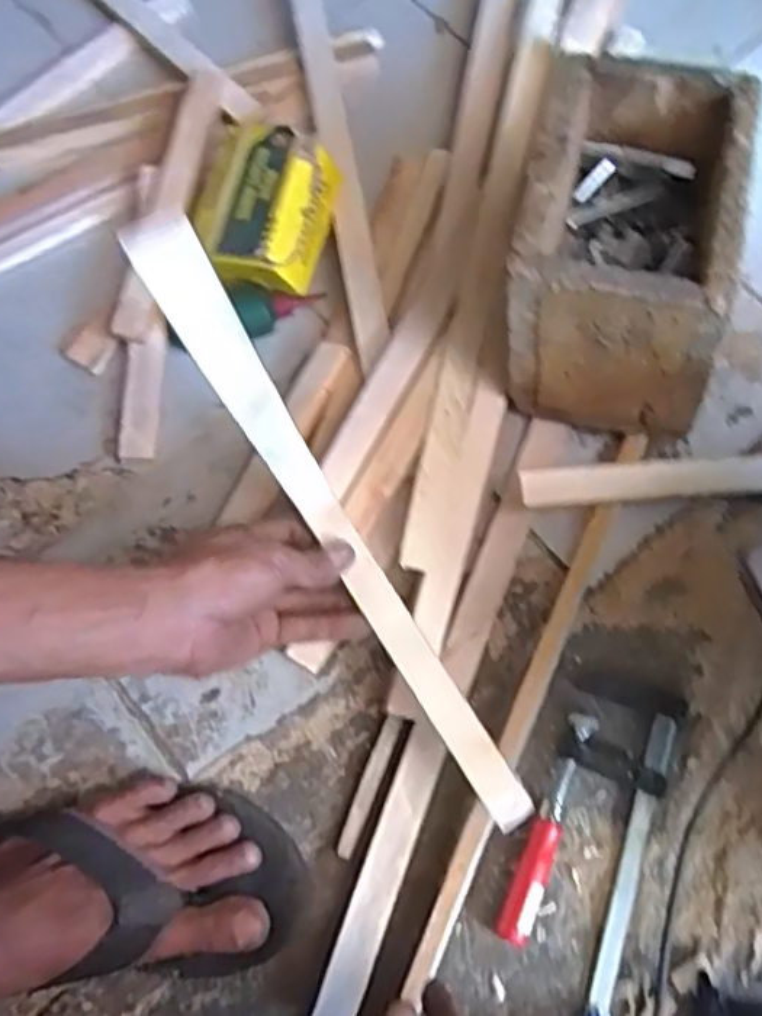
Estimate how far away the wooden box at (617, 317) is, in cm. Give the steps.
Edge pixels: (651, 59), (600, 431)
True span ≈ 26.9 cm
Span in the image = sqrt((651 - 600)^2 + (431 - 59)^2) = 375 px
Focal length ≈ 820 px
Distance = focal length * true span / span in the image = 820 * 26.9 / 375 = 58.8 cm
